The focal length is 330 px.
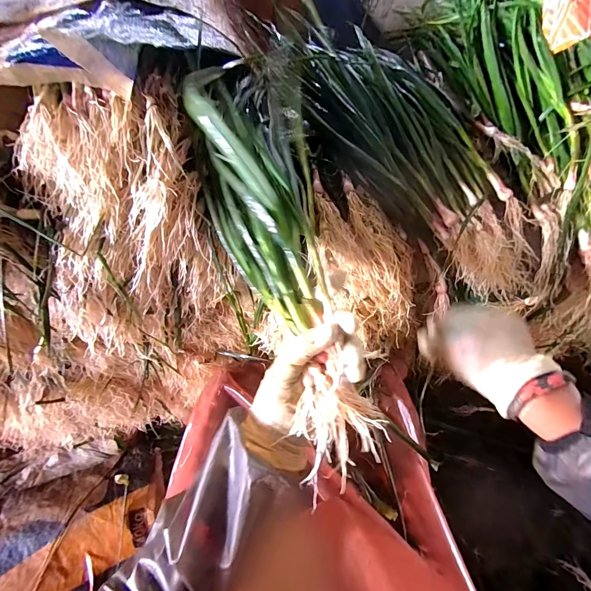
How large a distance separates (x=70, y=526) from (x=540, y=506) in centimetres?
92.3

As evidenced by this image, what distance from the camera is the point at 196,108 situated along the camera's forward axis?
12.04 inches

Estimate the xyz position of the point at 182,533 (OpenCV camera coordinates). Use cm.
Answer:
(-8.8, 18.7, 25.9)

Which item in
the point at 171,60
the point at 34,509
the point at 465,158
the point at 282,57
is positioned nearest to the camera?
the point at 171,60

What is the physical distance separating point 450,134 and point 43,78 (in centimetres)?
46.2

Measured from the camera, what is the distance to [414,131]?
436 mm

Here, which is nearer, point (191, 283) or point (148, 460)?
point (191, 283)

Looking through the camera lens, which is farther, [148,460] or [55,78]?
[148,460]

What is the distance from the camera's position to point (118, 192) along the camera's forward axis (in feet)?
1.09

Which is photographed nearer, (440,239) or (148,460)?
(440,239)

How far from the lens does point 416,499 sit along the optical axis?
0.43 m

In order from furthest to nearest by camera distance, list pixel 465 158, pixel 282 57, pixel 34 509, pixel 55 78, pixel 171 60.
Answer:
pixel 34 509 > pixel 282 57 > pixel 465 158 > pixel 171 60 > pixel 55 78

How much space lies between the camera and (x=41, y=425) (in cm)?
58.8

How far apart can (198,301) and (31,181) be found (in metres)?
0.21

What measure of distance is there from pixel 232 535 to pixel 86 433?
24.59 inches

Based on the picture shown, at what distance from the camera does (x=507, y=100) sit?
0.46 m

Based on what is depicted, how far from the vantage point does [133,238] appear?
34.6 cm

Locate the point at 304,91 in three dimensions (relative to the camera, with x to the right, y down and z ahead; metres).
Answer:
(0.013, -0.291, 0.470)

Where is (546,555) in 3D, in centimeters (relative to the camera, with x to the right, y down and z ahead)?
(44.5, 46.1, 58.5)

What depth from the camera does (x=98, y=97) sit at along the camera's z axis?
12.93 inches

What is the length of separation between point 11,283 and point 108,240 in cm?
14.3

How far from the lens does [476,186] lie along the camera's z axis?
0.41 meters

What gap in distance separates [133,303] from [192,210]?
149 mm
